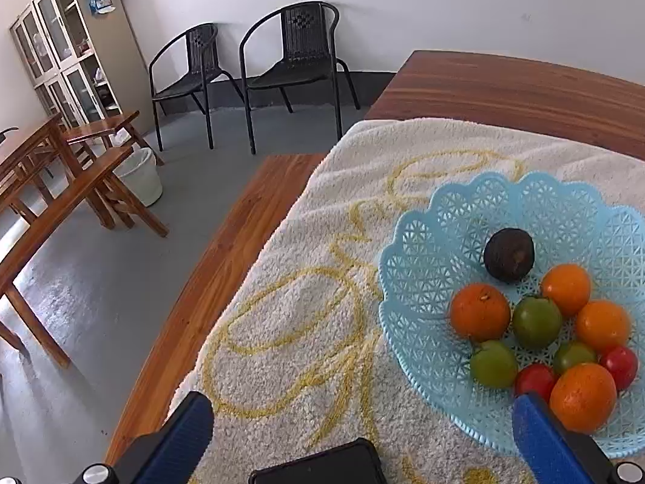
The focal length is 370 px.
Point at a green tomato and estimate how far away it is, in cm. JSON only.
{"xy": [493, 363], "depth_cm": 20.2}
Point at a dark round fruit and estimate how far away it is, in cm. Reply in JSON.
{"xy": [509, 251], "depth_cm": 24.5}
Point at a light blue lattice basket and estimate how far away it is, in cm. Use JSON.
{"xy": [432, 256], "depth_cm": 25.7}
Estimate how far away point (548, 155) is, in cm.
35.6
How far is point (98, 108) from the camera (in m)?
2.335
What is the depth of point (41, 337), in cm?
112.5
